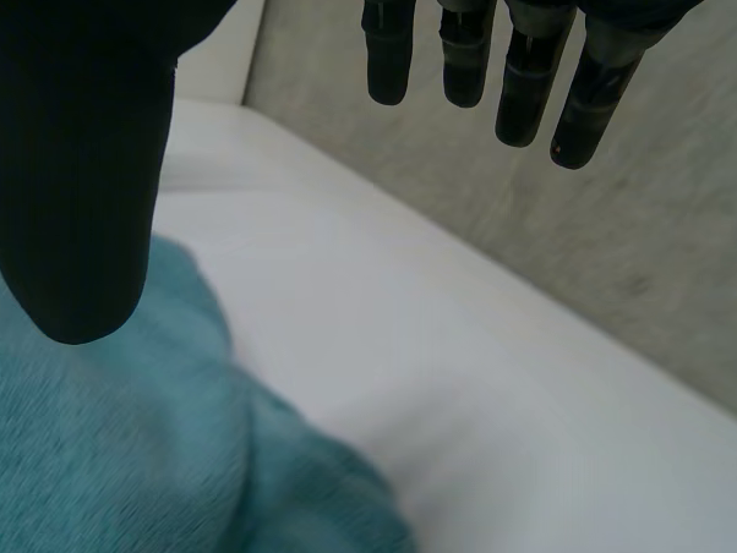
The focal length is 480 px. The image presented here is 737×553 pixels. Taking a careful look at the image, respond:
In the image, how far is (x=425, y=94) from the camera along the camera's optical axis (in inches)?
28.02

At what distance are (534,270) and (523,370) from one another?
0.224 m

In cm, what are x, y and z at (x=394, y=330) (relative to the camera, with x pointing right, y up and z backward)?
(2.4, -4.9, -43.9)

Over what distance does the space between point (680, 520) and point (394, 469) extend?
0.231 metres

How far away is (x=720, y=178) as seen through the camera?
1.657 ft

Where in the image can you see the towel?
[130, 450]

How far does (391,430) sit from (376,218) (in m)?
0.373

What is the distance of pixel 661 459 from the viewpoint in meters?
0.418

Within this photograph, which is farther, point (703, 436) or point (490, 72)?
point (490, 72)

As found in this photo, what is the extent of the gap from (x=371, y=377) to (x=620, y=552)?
205 millimetres

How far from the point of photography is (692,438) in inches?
18.13

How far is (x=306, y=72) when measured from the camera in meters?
0.854

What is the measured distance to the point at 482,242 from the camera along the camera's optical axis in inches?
27.10

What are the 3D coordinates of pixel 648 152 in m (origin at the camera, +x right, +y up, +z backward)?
(0.318, 0.141, -0.543)

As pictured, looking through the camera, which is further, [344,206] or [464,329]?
[344,206]

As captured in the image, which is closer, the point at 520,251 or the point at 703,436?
the point at 703,436

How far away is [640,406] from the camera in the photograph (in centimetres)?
47.9

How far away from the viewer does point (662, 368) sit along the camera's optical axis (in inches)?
22.29
